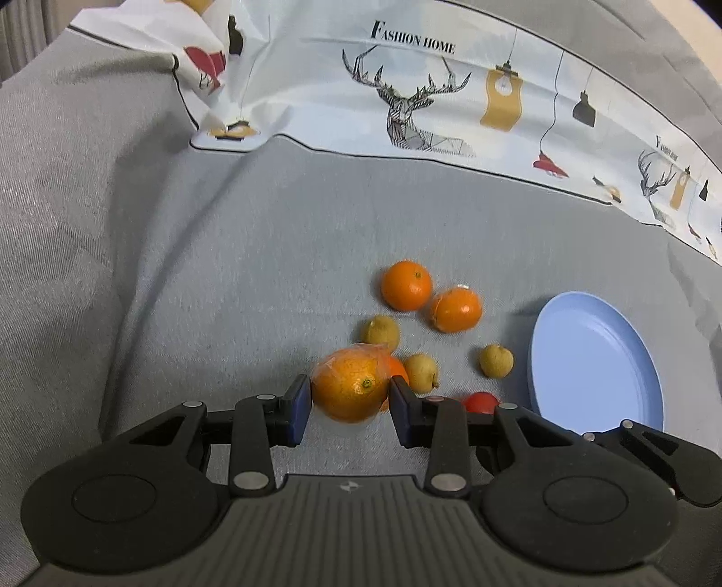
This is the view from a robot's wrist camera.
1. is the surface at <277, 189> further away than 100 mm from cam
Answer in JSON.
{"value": true}
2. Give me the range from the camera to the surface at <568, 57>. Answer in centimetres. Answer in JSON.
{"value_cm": 36}
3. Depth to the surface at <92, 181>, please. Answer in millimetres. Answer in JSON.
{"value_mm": 138}
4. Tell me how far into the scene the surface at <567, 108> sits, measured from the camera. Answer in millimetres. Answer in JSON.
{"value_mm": 415}
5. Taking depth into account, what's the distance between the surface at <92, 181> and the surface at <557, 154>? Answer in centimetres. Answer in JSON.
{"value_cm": 64}
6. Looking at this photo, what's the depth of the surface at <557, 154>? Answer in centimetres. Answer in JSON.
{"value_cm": 47}
